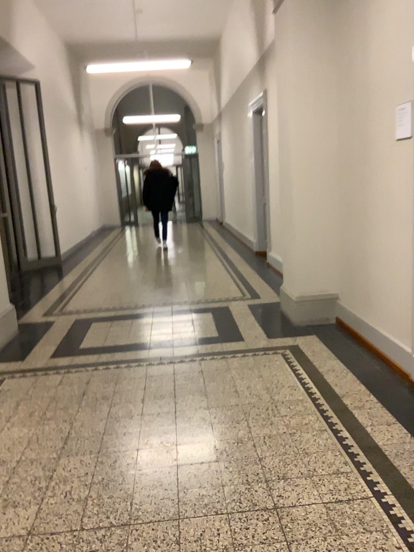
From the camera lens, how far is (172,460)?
2.59m

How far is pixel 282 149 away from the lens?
4711mm

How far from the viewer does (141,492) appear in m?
2.35

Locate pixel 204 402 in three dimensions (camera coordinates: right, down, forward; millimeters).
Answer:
(-15, 789, 3245)

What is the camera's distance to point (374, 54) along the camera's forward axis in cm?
348

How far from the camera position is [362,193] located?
3949 mm

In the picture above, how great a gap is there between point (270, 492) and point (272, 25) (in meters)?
4.05

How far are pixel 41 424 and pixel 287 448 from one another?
1449mm

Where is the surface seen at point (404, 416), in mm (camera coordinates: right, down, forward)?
(1084, 775, 2848)

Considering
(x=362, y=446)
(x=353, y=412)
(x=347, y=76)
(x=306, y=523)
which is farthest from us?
(x=347, y=76)

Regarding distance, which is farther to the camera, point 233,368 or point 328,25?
point 328,25

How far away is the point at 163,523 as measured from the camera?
2.11 meters

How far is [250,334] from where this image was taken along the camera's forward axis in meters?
4.30

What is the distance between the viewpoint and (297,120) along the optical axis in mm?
4461

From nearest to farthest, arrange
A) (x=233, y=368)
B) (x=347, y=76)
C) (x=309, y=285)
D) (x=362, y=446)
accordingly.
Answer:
(x=362, y=446)
(x=233, y=368)
(x=347, y=76)
(x=309, y=285)

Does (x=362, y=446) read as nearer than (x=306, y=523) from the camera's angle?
No

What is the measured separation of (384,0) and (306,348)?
98.2 inches

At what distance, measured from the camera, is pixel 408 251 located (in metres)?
3.13

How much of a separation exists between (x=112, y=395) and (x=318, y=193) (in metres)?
2.41

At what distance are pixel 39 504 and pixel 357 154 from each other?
3240 mm

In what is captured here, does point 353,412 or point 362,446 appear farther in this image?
point 353,412

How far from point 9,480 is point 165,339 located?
2.03 m

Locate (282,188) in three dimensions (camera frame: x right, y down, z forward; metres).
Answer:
(0.69, -0.81, 4.75)
